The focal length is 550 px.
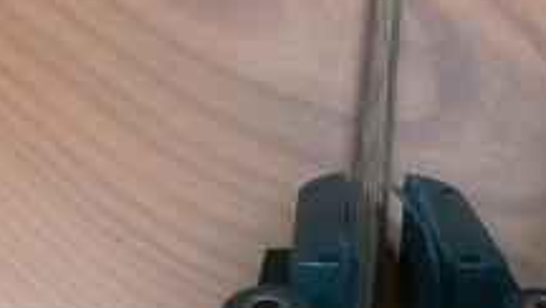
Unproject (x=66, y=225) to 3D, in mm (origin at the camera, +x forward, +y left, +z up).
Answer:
(114, 41, -15)

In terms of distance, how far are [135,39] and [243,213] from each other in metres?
0.045

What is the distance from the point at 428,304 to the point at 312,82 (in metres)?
0.058

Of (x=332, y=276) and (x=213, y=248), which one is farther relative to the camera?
(x=213, y=248)

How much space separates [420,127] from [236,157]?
4.0cm

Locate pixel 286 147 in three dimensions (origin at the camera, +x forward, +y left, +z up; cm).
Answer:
(11.7, -0.3, 0.1)

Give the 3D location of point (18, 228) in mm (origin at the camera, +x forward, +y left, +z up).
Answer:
(114, 51, -15)

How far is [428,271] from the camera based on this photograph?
0.257ft

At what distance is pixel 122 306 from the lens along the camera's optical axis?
10.9 cm

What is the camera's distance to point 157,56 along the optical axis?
0.405 ft

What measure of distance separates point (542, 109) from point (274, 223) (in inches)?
2.50

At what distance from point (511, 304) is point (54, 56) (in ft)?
0.342

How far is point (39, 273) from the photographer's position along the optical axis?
0.367 ft

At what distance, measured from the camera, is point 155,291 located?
0.360 ft

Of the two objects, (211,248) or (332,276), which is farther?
(211,248)

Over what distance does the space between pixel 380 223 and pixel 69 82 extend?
7.3 cm

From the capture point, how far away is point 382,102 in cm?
11.7

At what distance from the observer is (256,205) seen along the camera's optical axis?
0.372ft

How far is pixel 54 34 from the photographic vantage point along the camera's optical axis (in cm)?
12.6

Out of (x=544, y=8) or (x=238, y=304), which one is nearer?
(x=238, y=304)

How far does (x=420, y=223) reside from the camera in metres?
0.084
